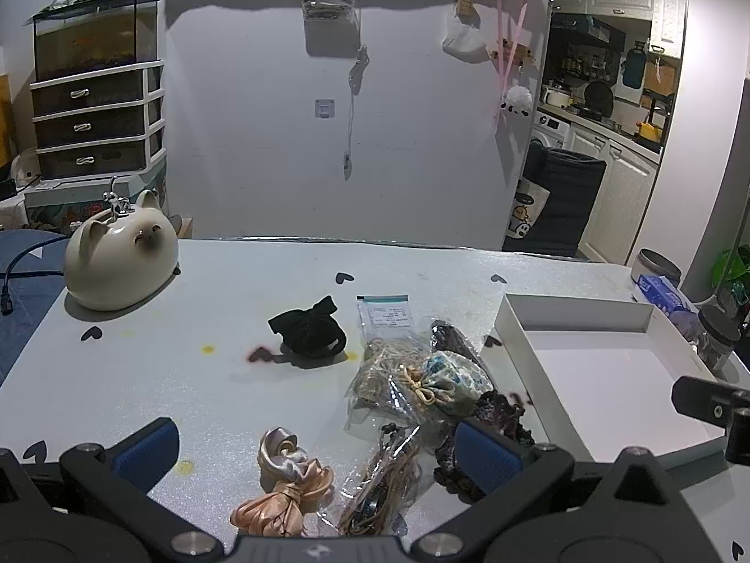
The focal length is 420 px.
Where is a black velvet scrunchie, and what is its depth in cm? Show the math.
Pixel: (310, 334)
Opposite edges: (284, 343), (336, 323)
Apparent span = sqrt((336 - 284)^2 + (343 - 323)^2) = 56 px
Actual span: about 6.2 cm
Distance = focal length * actual span / apparent span = 420 * 6.2 / 56 = 46.5 cm
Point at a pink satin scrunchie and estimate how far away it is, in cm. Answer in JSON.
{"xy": [275, 513], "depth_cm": 28.1}
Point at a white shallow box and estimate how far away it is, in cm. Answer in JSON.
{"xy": [599, 366], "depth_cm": 47.1}
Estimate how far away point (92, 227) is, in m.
0.453
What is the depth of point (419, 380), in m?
0.375
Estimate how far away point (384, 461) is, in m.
0.326
